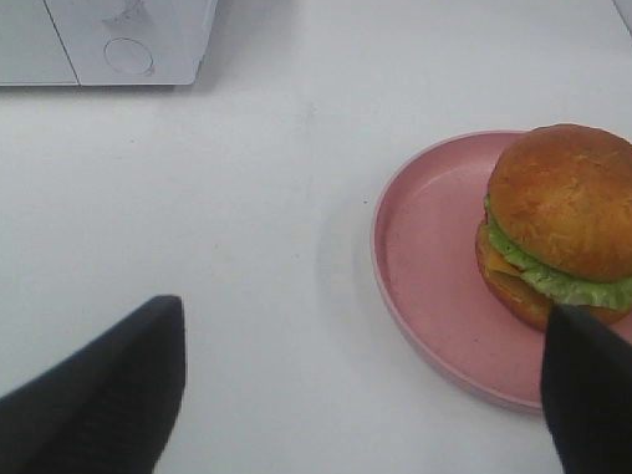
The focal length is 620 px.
The pink plate at pixel 433,265 lies ahead of the gripper tips, along the gripper axis, by 0.27 m.
To center on the burger at pixel 577,223, the arm must translate right.
Seen from the camera, the burger at pixel 577,223 lies at a depth of 0.33 m.
The pink plate at pixel 433,265 lies to the gripper's right.
